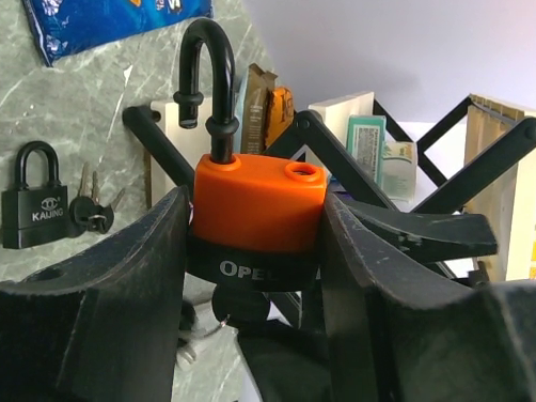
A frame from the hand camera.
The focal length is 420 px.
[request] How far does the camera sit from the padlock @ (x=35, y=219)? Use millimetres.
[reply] 348 millimetres
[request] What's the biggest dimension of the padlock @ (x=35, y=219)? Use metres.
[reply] 0.085 metres
